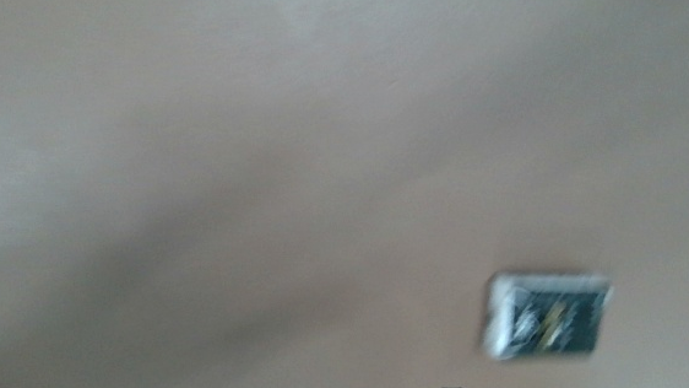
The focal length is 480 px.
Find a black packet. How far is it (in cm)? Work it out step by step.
Location: (546, 317)
Opposite edges: (484, 316), (602, 316)
Span in the image = 602 - 484 = 118 px
Physical span: about 8.3 cm
Distance = focal length * physical span / span in the image = 480 * 8.3 / 118 = 33.8 cm
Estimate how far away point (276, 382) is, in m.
0.338
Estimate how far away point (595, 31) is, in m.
0.281
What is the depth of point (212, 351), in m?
0.322
